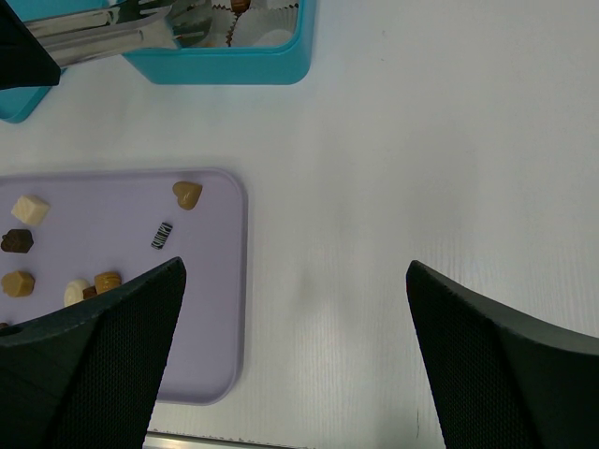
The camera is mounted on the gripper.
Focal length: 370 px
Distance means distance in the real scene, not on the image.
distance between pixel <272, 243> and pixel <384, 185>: 4.6 inches
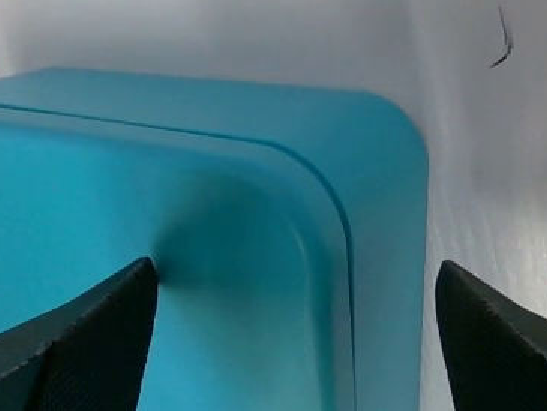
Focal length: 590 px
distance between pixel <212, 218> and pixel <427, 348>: 3.7 inches
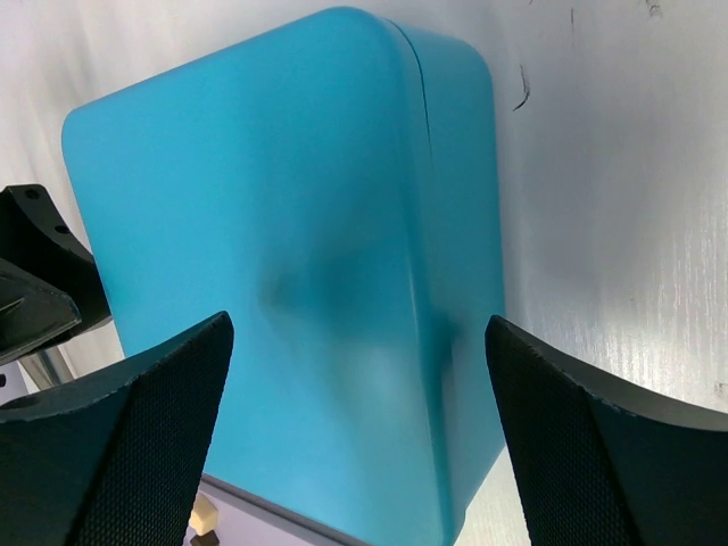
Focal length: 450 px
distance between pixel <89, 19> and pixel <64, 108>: 3.6 inches
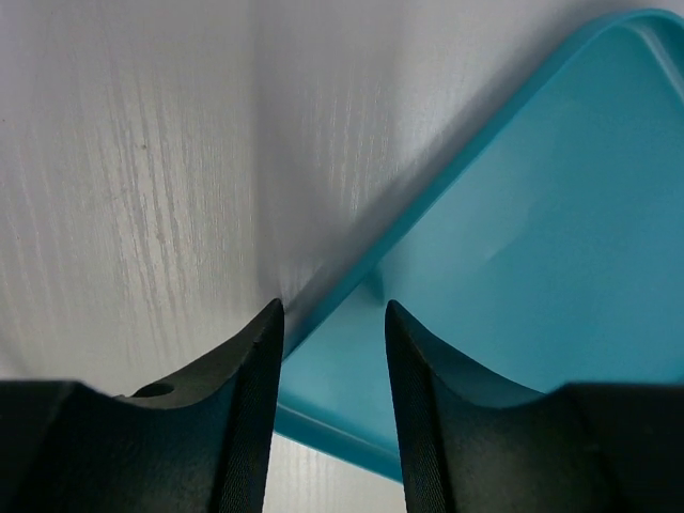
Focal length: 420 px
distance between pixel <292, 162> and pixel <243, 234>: 1.1 inches
